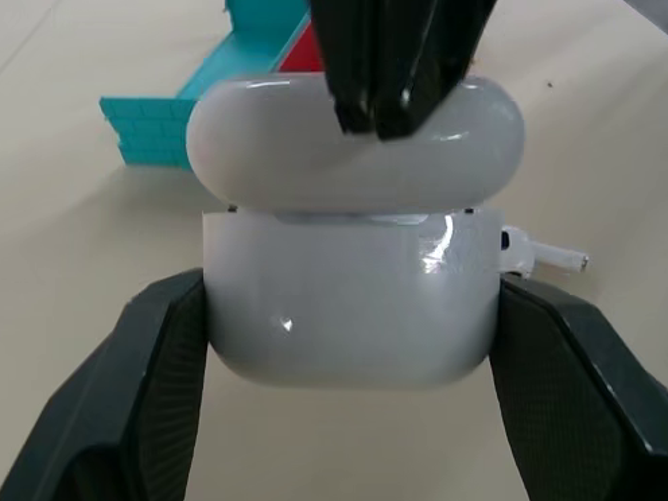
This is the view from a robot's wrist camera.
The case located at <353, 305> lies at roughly 82mm from the camera.
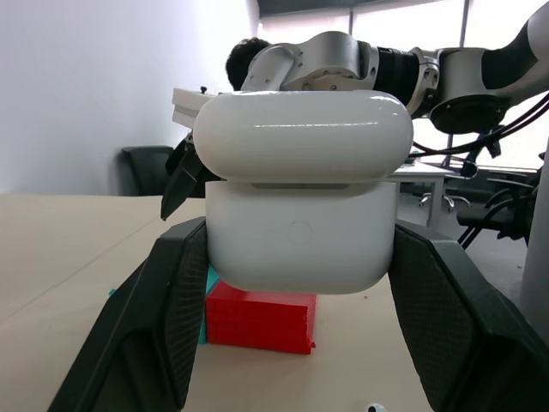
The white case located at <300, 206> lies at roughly 84mm from the camera.
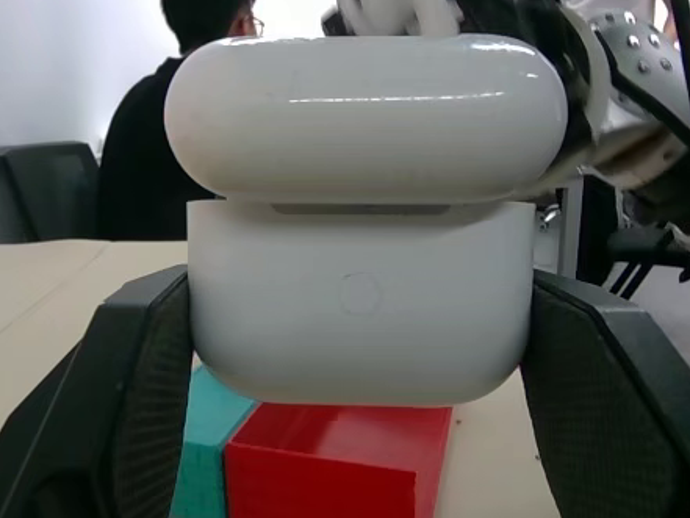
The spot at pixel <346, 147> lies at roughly 78mm from the camera.
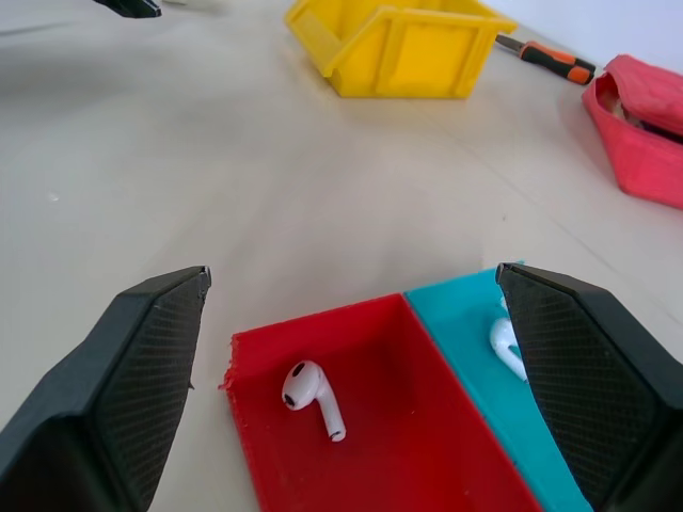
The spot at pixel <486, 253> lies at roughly 284mm from the camera.
